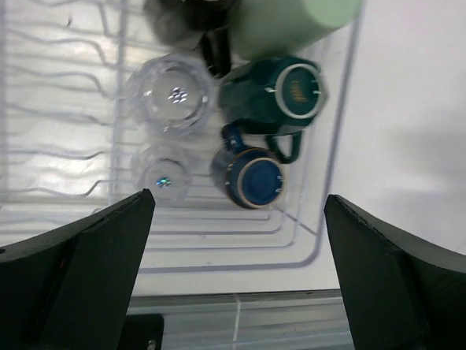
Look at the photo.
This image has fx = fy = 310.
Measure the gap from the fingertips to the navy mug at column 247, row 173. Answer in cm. 14.2 cm
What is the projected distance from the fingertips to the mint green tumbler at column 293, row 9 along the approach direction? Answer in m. 0.174 m
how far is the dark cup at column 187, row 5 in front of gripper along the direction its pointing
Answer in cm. 15.4 cm
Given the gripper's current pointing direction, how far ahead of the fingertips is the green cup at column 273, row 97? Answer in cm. 12.4 cm
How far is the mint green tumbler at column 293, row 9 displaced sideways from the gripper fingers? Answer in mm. Right by 38 mm
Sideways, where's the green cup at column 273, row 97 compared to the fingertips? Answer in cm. Right by 2.3 cm
